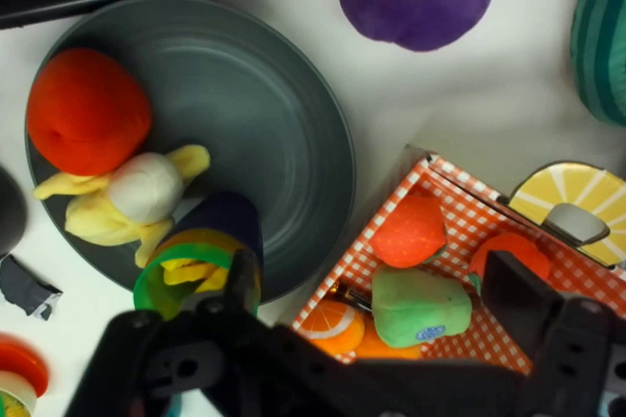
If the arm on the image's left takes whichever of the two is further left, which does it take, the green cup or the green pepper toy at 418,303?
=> The green cup
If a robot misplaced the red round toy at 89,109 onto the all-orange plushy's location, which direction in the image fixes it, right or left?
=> Left
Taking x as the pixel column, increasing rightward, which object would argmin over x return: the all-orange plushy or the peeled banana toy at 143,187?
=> The peeled banana toy
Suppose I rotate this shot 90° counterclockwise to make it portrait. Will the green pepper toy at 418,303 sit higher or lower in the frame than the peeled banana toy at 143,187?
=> Higher
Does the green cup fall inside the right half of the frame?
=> No
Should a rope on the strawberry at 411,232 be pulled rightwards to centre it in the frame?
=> No
